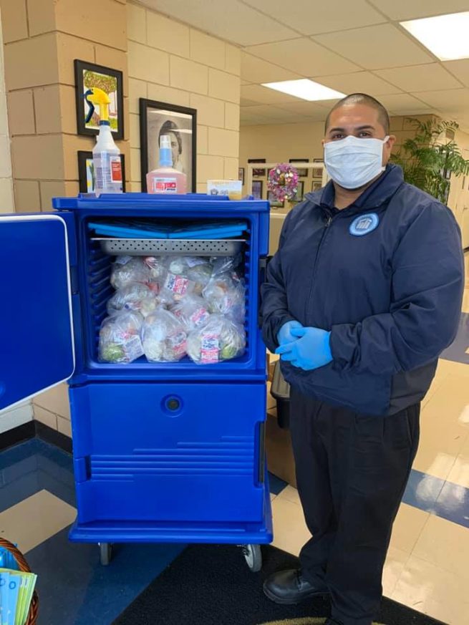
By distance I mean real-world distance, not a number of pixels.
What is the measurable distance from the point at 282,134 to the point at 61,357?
696 centimetres

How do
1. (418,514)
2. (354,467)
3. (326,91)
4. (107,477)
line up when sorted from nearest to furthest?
(354,467), (107,477), (418,514), (326,91)

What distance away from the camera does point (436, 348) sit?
1036mm

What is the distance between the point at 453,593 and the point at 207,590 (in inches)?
32.2

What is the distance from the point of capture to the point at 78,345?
1296 mm

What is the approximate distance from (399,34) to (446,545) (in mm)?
2881

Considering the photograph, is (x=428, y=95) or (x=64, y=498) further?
(x=428, y=95)

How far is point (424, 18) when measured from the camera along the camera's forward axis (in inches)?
104

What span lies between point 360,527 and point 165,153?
1.20 m

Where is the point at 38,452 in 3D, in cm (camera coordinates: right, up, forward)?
(-98, -70, 229)

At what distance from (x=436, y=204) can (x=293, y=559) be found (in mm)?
1305

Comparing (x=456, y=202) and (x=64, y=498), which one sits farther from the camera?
(x=456, y=202)

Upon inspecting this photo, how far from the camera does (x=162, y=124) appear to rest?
2.56m

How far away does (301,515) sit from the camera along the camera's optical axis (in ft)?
6.17

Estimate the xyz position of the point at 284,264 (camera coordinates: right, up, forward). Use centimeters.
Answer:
(14, 14, 130)

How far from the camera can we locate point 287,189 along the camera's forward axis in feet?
11.0

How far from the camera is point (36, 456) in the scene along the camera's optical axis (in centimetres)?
225

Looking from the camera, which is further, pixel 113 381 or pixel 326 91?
pixel 326 91

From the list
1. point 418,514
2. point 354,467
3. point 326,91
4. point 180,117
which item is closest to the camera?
point 354,467

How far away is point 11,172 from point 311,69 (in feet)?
8.85

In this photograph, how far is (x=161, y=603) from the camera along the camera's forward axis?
146 centimetres

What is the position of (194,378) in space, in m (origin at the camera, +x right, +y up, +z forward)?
(-0.12, -0.19, 1.33)

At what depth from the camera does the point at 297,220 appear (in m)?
1.34
